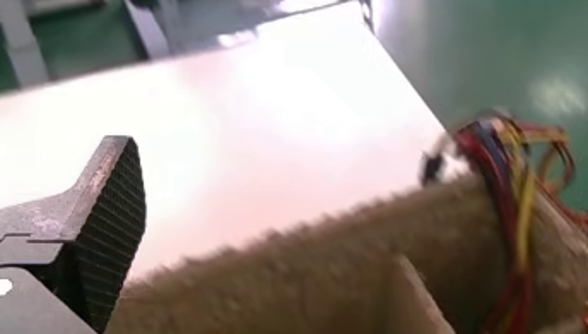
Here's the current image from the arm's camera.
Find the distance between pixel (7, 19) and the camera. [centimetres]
around 149.7cm
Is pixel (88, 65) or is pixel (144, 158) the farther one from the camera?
pixel (88, 65)
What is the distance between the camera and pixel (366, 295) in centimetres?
around 46.8cm
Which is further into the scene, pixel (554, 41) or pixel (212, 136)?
pixel (554, 41)
